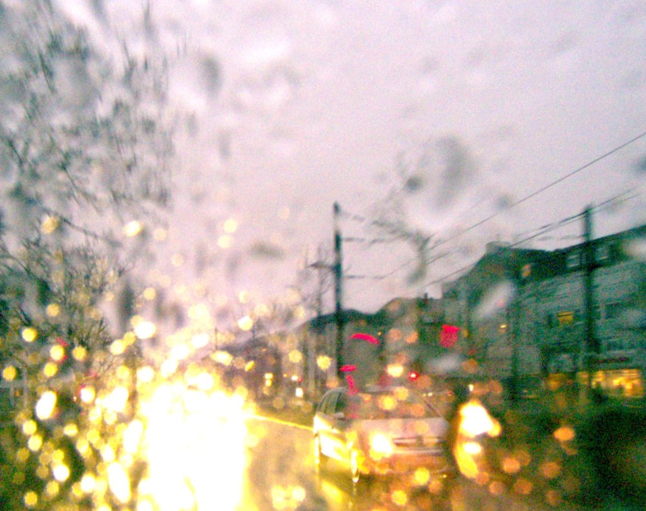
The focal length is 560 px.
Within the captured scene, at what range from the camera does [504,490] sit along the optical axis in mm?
8794

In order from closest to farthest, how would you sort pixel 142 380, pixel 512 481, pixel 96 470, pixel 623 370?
pixel 512 481
pixel 96 470
pixel 142 380
pixel 623 370

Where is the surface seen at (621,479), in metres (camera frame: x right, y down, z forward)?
(4.47, 3.45, 9.13)

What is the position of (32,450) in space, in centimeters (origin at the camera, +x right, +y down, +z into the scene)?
(-837, 540, 1434)

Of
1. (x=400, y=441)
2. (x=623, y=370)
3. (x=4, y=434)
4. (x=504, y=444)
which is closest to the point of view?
(x=400, y=441)

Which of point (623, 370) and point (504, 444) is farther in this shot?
point (623, 370)

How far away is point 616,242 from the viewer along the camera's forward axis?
66.4 metres

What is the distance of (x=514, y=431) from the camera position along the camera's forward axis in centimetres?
1864

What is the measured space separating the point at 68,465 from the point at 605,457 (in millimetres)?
11288

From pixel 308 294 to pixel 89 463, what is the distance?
48.7ft

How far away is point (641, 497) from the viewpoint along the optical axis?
7467 millimetres

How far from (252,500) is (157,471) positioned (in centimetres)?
419

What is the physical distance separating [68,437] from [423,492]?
15.4 m

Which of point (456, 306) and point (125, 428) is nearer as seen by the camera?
point (125, 428)

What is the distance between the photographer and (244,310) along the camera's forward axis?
44.3m

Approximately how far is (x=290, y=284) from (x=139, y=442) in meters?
11.1

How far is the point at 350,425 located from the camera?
32.5 feet

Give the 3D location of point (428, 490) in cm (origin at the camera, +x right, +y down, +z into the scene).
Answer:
(174, 382, 918)

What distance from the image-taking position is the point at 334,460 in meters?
10.1

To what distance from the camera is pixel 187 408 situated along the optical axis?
1904cm

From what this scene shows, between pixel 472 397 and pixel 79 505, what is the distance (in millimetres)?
54148

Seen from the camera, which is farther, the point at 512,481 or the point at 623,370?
the point at 623,370

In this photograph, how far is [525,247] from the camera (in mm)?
29149
